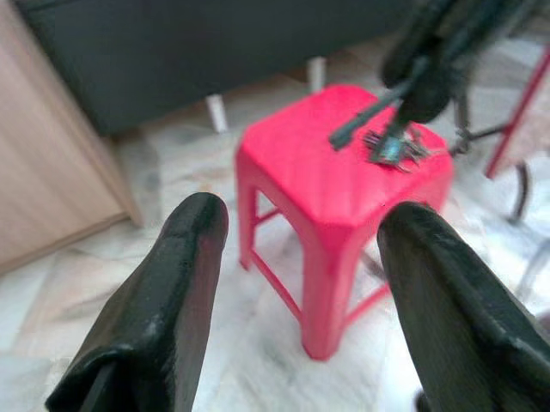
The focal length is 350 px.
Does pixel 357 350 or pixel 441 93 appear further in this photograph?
pixel 357 350

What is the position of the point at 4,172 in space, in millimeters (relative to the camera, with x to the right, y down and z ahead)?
(-541, -59, 688)

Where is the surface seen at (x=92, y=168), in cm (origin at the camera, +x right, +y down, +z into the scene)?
(-41.6, -7.7, 78.3)

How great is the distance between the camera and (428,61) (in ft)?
0.453

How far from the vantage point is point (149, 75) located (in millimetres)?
874

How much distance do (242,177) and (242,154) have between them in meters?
0.053

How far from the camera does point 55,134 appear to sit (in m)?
0.692

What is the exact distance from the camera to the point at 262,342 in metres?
0.804

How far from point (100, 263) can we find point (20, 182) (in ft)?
1.130

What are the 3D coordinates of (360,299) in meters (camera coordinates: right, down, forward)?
(0.203, 0.235, 0.837)

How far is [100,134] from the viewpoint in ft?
2.965

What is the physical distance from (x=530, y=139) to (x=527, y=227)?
344 millimetres

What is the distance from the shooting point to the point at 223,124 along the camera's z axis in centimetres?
119.7

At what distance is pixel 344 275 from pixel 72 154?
2.029 ft

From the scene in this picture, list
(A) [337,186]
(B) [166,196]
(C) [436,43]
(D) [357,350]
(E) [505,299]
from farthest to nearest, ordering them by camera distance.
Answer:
(B) [166,196] > (D) [357,350] > (A) [337,186] > (C) [436,43] > (E) [505,299]

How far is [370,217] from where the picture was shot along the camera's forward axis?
459mm

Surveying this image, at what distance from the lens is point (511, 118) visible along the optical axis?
2.081ft

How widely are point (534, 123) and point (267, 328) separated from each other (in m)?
0.706

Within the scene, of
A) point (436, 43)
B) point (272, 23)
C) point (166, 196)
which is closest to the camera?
point (436, 43)

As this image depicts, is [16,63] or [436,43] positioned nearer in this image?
[436,43]

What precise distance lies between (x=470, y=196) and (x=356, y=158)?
0.668 metres

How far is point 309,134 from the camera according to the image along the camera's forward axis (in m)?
0.577
